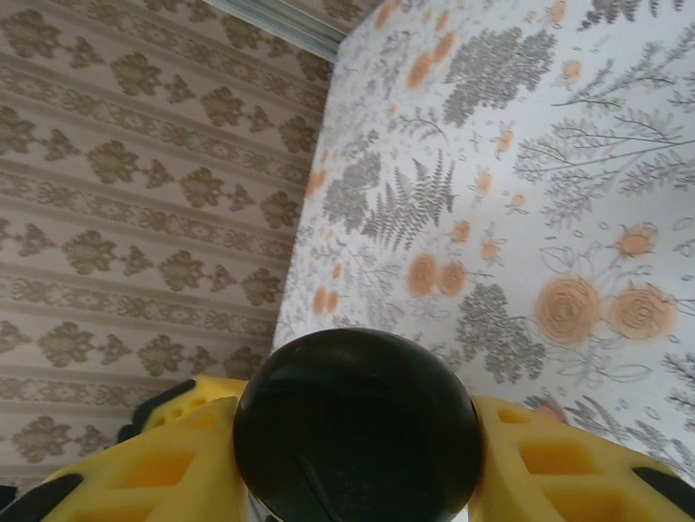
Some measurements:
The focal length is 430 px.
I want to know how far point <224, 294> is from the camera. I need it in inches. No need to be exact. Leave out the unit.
29

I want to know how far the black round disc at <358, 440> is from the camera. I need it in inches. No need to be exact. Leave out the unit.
3

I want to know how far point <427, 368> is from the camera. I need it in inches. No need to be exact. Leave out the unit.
3

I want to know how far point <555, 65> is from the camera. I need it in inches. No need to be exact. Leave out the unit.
12

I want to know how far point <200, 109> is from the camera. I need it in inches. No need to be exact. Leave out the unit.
27

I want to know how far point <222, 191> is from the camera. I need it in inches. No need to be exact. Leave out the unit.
28

